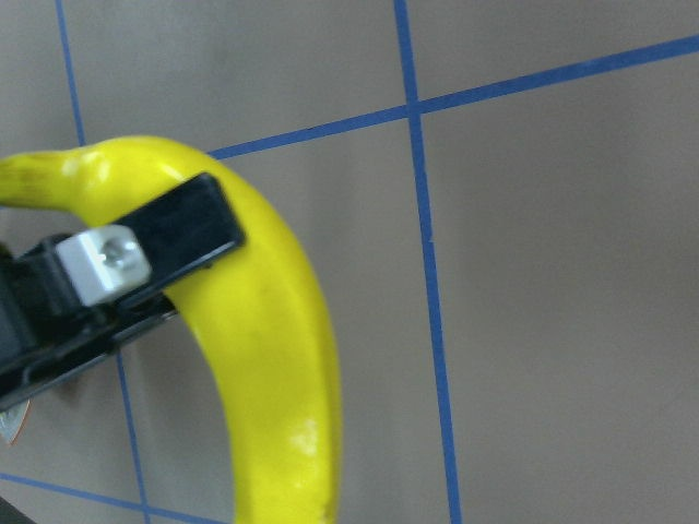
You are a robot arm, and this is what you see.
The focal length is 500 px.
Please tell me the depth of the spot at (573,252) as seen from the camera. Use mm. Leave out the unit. 356
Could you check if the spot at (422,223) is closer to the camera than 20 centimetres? no
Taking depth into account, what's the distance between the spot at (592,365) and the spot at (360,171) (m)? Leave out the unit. 0.228
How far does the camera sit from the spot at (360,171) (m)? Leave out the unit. 0.420
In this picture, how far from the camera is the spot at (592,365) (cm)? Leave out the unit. 35.3
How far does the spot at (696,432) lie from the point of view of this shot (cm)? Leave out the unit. 32.9
